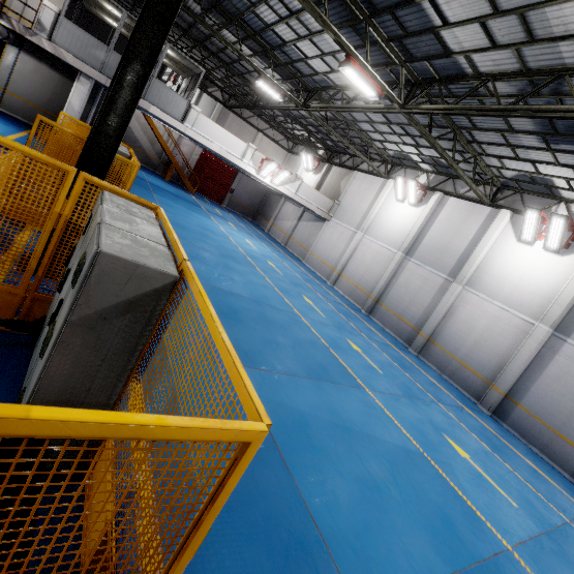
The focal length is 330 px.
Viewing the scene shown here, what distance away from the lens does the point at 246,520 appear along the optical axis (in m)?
3.68

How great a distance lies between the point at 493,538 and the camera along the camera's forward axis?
225 inches

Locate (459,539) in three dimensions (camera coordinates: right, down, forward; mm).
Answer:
(2728, 3966, 5217)

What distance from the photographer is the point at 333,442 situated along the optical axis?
231 inches

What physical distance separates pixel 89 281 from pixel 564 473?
595 inches

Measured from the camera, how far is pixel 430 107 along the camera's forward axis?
33.8 feet

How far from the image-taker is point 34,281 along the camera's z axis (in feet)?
14.5

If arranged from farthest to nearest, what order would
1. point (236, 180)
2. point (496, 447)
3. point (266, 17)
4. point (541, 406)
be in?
1. point (236, 180)
2. point (266, 17)
3. point (541, 406)
4. point (496, 447)

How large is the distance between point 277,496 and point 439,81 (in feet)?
39.9

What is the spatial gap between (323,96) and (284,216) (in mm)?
13976

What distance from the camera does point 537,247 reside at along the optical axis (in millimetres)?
13500

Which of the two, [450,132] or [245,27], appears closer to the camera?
[450,132]

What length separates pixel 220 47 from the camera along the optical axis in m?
19.1

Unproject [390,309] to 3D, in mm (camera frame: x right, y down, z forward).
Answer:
(5818, 1250, 18352)

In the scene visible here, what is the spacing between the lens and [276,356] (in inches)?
309

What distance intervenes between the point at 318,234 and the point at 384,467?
829 inches

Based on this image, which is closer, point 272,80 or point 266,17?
point 266,17

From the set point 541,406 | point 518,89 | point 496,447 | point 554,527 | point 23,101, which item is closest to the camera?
point 554,527

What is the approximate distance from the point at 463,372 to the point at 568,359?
379cm

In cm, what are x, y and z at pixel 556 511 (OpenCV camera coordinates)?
(668, 553, 806)

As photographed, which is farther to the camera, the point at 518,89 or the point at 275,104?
the point at 275,104

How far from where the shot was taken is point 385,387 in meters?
9.79

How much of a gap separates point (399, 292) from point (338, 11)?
1292 cm
